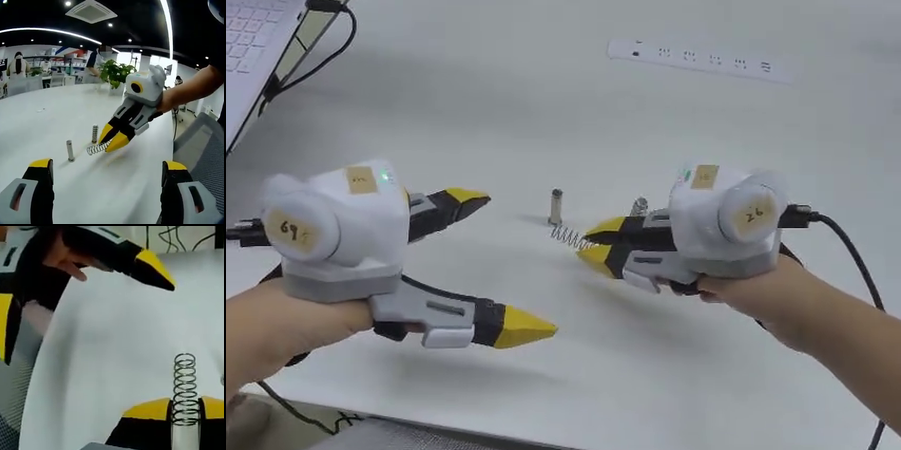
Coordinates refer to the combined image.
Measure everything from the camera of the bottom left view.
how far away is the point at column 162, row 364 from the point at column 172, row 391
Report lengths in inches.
1.5
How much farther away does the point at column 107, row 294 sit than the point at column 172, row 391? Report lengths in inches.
7.4
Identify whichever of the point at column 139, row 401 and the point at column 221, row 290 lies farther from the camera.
point at column 221, row 290
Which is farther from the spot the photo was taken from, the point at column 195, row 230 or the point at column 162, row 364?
point at column 195, row 230
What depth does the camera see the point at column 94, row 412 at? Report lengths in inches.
7.4
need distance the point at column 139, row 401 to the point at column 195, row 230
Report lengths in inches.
152.3
